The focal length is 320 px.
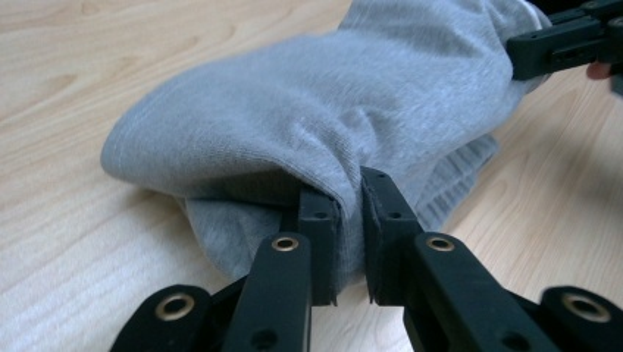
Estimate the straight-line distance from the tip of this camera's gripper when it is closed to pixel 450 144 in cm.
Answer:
5.6

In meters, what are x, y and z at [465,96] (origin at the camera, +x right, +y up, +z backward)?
(0.067, 0.035, -0.139)

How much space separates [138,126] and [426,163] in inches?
4.48

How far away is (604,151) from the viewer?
0.934 feet

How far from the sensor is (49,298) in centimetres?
12.7

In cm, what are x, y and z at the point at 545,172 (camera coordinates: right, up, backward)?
(18.3, 0.3, -24.8)

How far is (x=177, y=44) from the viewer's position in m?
0.224

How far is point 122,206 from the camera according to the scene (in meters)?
0.154

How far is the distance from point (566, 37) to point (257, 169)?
0.181 metres

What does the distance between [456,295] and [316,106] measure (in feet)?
0.255

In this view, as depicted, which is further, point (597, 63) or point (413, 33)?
point (597, 63)

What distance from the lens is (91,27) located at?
0.701ft

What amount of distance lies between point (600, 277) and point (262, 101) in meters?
0.239

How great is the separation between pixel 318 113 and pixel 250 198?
0.038 meters

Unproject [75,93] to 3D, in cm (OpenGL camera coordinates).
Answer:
(-13.6, 4.8, -18.2)

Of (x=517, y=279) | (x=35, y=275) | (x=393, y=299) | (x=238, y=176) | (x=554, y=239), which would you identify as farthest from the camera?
(x=554, y=239)

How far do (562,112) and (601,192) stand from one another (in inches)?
3.63

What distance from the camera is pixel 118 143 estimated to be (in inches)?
4.79

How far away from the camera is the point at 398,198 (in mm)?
84

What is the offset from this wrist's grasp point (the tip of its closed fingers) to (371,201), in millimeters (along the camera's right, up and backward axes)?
(6, 1, 28)

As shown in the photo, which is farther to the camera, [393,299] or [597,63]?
[597,63]

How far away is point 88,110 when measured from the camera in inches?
7.02

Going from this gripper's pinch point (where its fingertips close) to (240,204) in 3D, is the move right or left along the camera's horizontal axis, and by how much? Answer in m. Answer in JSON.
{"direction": "left", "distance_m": 0.035}

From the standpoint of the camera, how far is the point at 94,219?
148 mm

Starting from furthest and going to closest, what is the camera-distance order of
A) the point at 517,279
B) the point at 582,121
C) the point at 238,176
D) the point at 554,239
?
the point at 582,121 → the point at 554,239 → the point at 517,279 → the point at 238,176

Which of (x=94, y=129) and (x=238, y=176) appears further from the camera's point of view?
(x=94, y=129)

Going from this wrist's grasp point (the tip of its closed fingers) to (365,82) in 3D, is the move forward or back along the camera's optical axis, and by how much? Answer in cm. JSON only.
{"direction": "forward", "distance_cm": 2.8}
